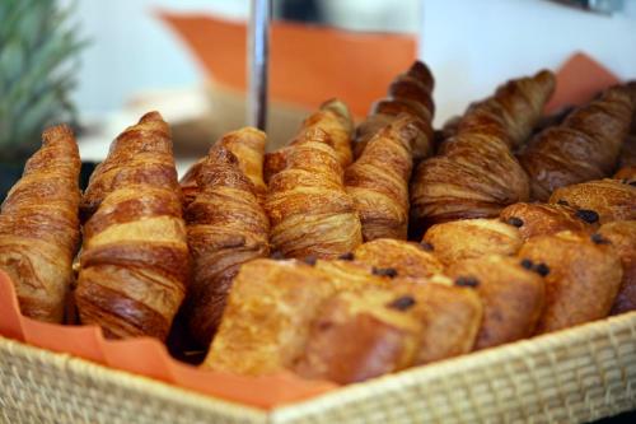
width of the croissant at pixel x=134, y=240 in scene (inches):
2.4
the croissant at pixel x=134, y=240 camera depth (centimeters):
83.7
